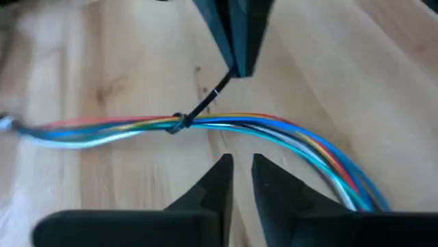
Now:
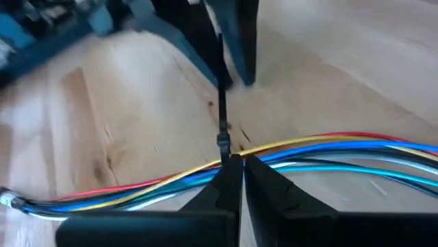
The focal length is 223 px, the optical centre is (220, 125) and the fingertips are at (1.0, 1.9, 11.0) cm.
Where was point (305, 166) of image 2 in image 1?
[246, 130]
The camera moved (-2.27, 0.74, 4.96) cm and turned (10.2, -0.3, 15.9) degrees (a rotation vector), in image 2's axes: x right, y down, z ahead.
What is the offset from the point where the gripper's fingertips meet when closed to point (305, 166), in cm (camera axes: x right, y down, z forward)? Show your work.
Match in image 1: (246, 130)
Lens distortion: small
Without the rotation = (246, 130) rotated by (-10.2, 0.3, -15.9) degrees = (254, 162)
Shift in x = 254 - 305 = -51 px
Pixels from centre = 254 - 220 = 34 px
Depth = (focal length * move right - pixels from centre * move ahead) / shift = (223 * (-2.27) - 34 * 4.96) / (-51) = (-506.21 - 168.64) / (-51) = -674.85 / (-51) = 13.2 cm
Right of the camera = (x - centre x) * depth / focal length = (305 - 220) * 13.2 / 223 = 5.0 cm
Down from the camera = (y - centre y) * depth / focal length = (166 - 125) * 13.2 / 223 = 2.4 cm
Offset = (right, down, depth) - fingertips = (5.0, 2.4, 13.2) - (1.0, 1.9, 11.0) = (4.0, 0.5, 2.2) cm
Between the fingers? no
